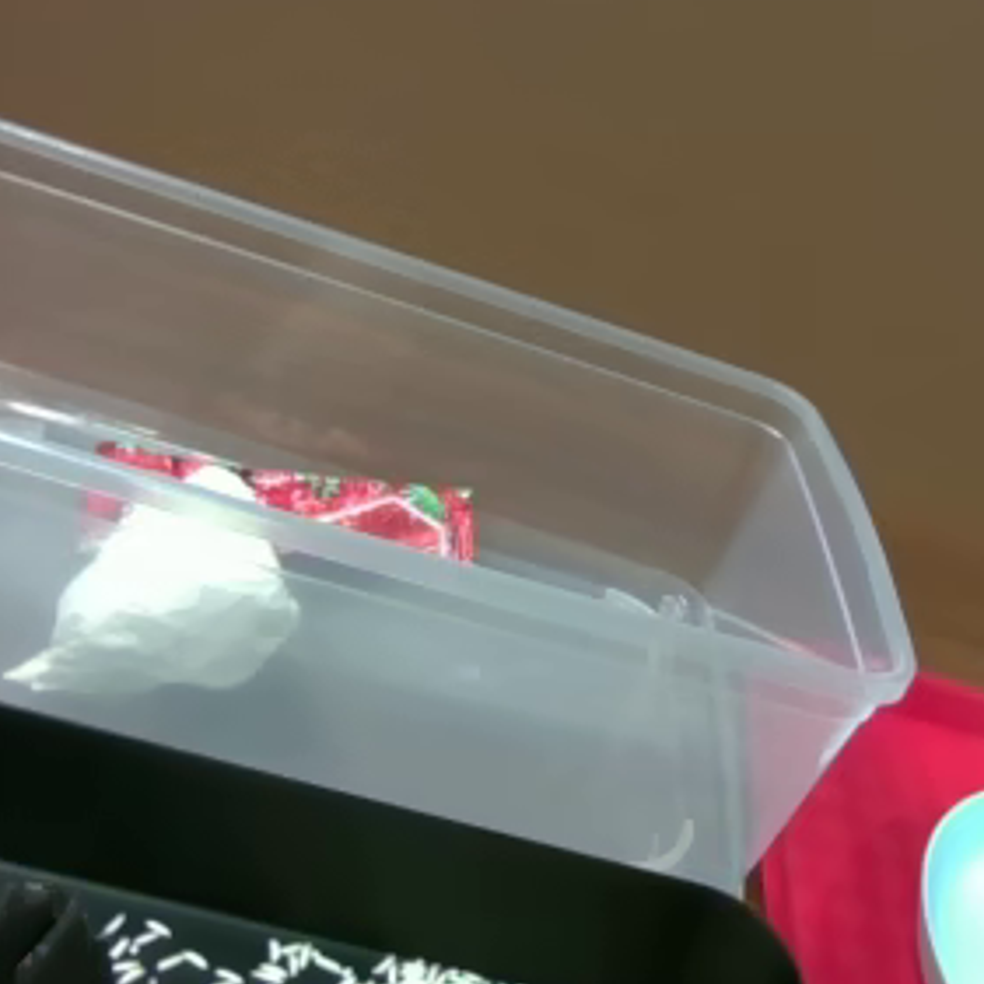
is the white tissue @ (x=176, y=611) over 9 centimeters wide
No.
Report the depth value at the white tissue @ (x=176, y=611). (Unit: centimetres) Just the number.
25.7
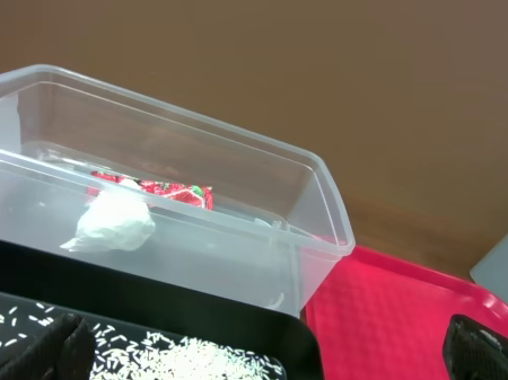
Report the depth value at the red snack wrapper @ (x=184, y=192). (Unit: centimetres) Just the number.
41.8
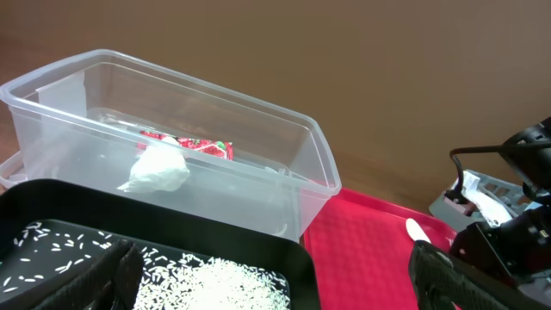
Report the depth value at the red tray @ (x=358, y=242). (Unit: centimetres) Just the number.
38.5
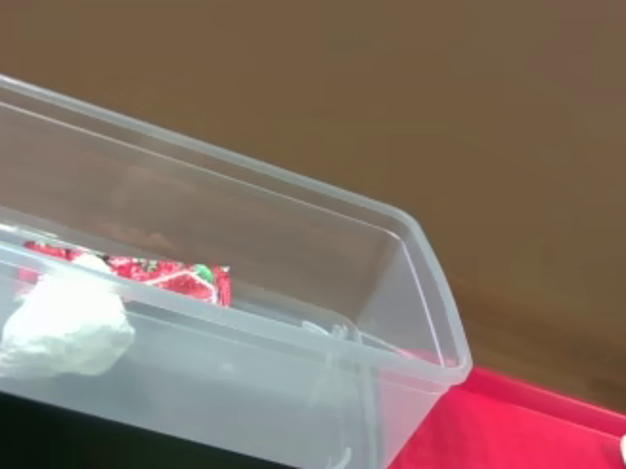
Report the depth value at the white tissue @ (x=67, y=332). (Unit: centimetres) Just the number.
25.6
